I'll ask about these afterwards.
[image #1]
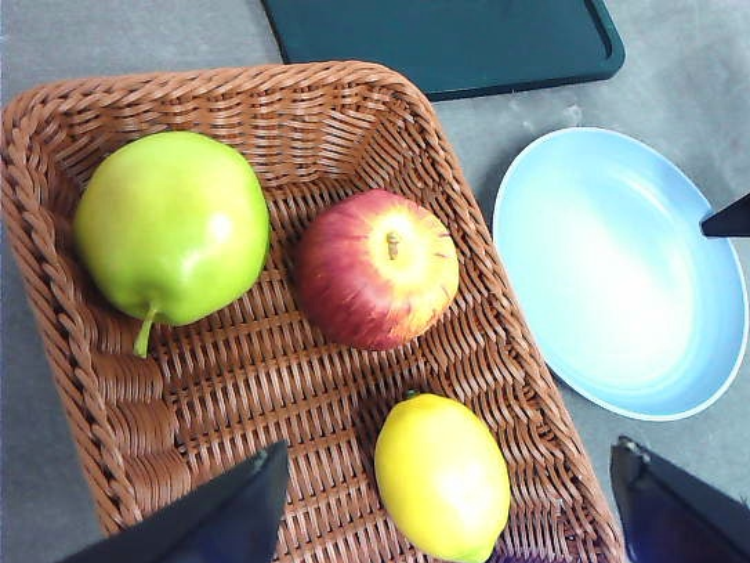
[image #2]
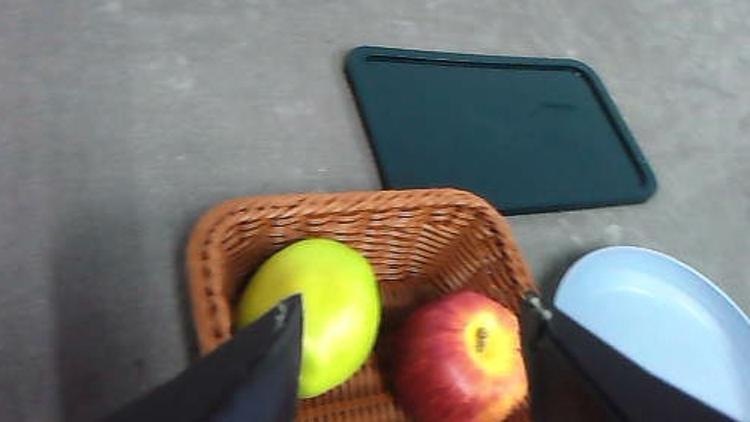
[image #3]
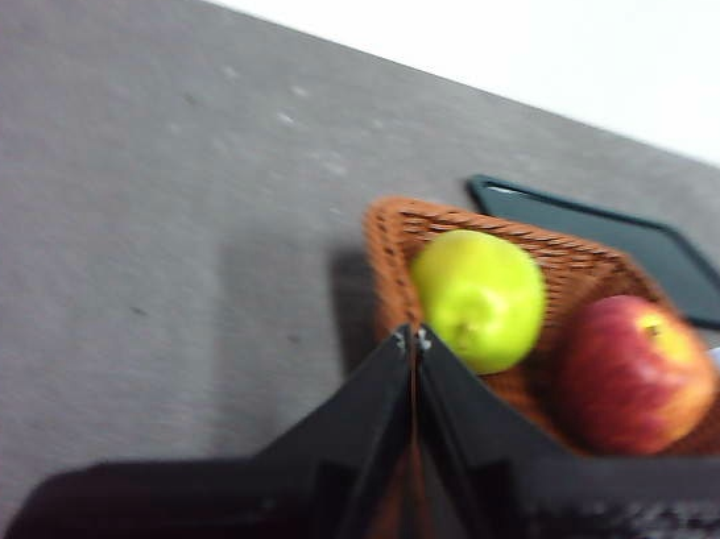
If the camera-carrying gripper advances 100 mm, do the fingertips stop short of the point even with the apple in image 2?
Yep
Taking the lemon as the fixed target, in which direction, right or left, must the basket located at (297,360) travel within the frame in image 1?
right
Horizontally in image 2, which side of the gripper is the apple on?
right
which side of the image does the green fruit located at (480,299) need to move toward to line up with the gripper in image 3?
left
